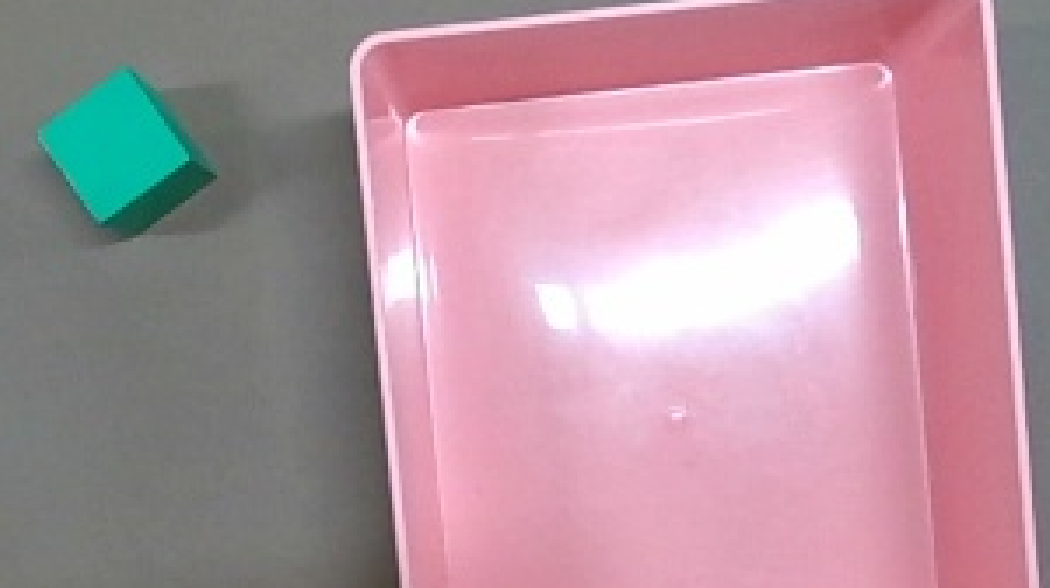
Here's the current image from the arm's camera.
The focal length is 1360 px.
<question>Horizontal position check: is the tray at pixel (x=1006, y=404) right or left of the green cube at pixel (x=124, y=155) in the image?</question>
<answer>Right</answer>
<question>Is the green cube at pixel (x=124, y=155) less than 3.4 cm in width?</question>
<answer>No</answer>
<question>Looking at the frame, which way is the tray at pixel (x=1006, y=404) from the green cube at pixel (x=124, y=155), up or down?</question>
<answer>Down</answer>
